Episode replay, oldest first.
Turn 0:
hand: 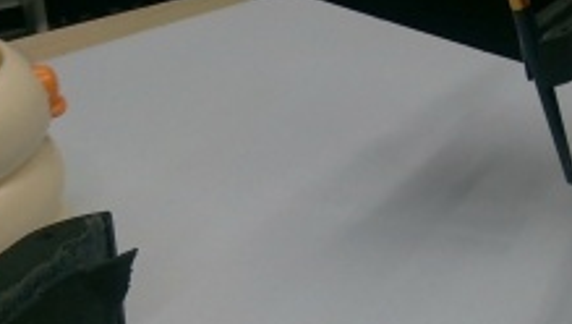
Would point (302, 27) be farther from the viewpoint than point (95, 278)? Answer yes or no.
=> Yes.
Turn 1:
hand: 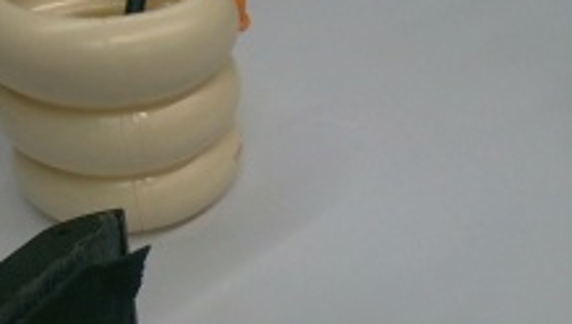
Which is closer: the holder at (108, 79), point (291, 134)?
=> The holder at (108, 79).
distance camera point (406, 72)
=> 39.0 cm.
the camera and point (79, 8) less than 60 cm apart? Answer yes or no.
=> Yes.
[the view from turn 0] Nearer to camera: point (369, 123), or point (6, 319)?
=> Point (6, 319).
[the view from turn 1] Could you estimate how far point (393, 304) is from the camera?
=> 23.8 cm.
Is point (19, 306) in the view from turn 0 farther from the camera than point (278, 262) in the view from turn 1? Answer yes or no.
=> No.
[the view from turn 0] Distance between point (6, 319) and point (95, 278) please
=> 1.7 cm.
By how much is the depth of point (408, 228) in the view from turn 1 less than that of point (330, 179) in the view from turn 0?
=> 8.4 cm.
